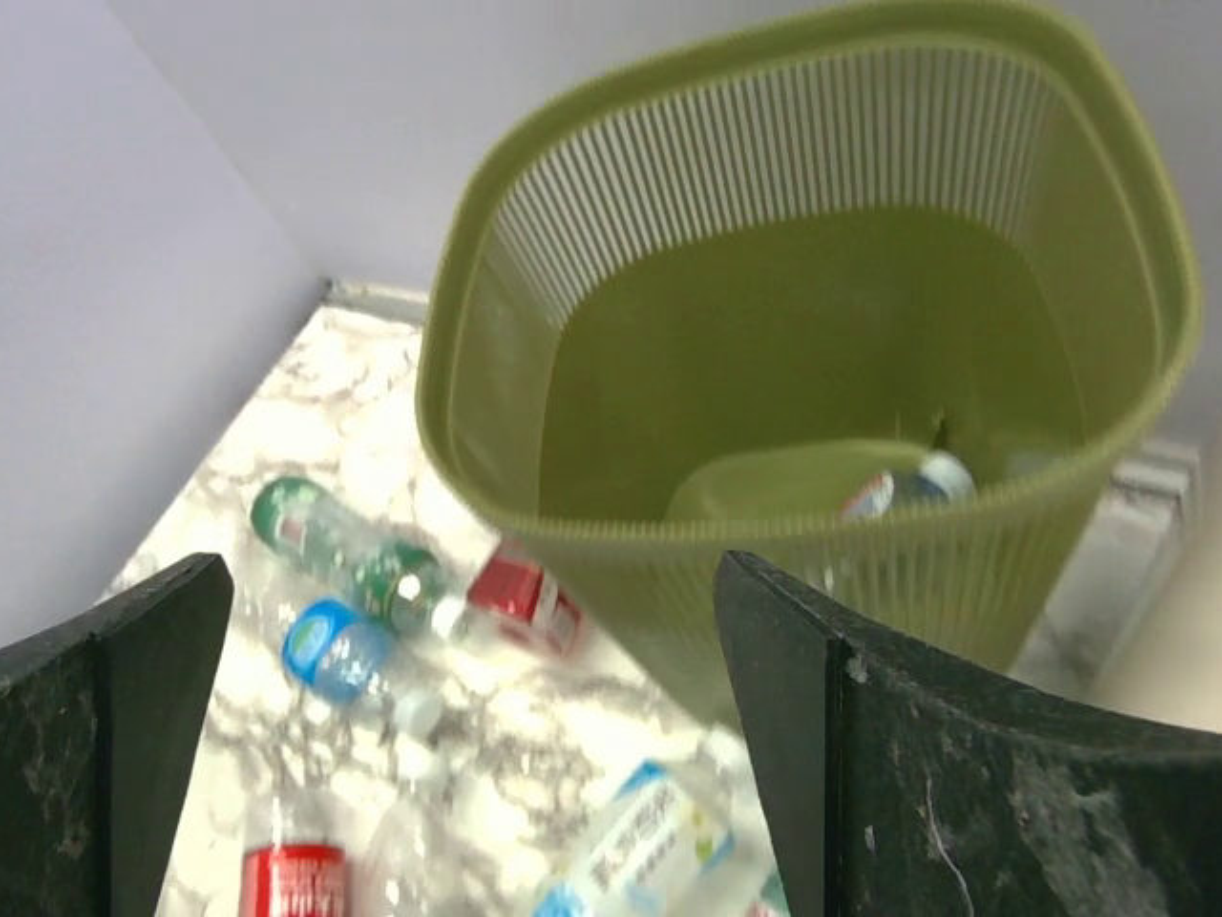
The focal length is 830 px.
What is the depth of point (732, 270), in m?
0.463
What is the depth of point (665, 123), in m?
0.398
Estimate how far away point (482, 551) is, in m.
0.633
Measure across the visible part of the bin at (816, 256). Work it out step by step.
Real size: about 23.7 cm
Edges: (423, 435), (1195, 284)
Size in the image = sqrt((1195 - 423)^2 + (435 - 284)^2) = 787 px
